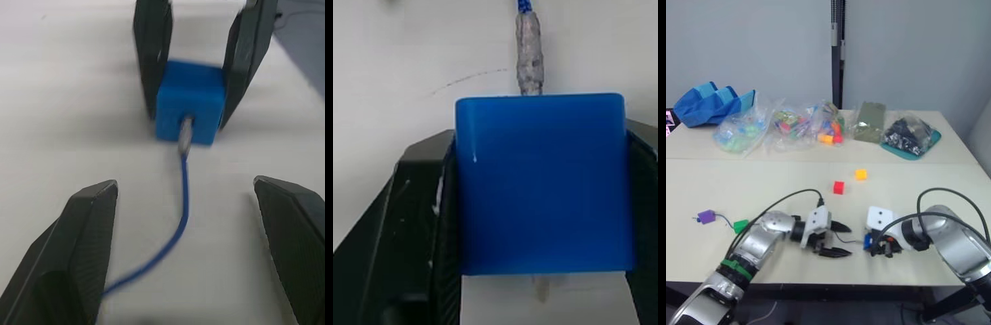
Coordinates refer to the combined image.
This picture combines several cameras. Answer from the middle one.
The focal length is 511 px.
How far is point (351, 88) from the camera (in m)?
0.11
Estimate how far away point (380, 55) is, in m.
0.11
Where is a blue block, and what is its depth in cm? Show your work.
Position in the image: (546, 180)
Edge pixels: (541, 96), (548, 272)
Apparent size = √((548 - 541)² + (272 - 96)²) = 176 px
Physical size ≈ 2.8 cm
Distance from the camera = focal length · physical size / apparent size = 511 · 2.8 / 176 = 8.1 cm
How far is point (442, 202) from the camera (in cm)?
6.9
